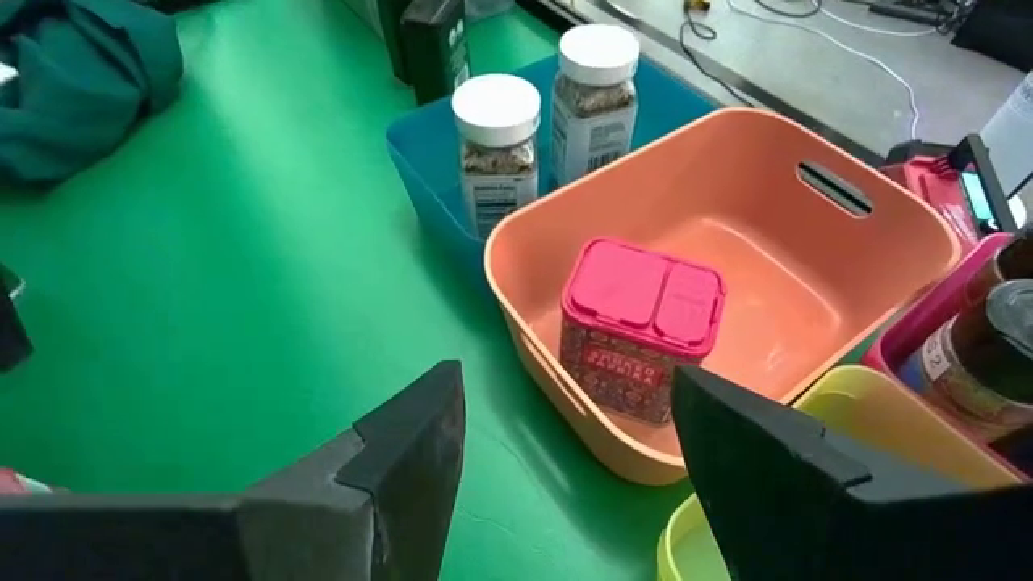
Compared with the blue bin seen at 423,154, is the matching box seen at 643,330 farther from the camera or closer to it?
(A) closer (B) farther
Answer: (A)
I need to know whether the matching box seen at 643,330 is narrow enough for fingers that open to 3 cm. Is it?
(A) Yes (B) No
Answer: (B)
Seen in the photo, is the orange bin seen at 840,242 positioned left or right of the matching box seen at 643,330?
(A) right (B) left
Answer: (A)
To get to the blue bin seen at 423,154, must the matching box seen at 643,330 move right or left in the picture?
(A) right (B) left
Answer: (B)
